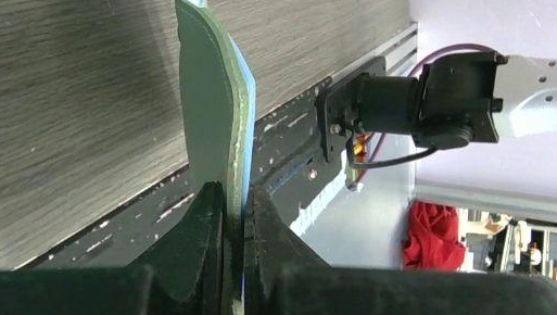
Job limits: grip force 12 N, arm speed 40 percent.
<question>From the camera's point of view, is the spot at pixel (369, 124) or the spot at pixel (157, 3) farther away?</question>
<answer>spot at pixel (369, 124)</answer>
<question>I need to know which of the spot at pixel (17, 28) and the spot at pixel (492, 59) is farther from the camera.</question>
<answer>spot at pixel (492, 59)</answer>
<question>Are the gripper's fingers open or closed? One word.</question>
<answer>Closed</answer>
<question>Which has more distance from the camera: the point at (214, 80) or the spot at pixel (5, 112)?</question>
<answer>spot at pixel (5, 112)</answer>
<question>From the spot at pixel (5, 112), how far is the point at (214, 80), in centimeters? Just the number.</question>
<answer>10.3</answer>
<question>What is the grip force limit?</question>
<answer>The grip force limit is 12 N.</answer>
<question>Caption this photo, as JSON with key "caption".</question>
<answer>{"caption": "Black gripper holding a pale green and blue item over a wood-grain table, with a black and white robot arm nearby"}</answer>
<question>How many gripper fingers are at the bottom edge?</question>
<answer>Two fingers</answer>
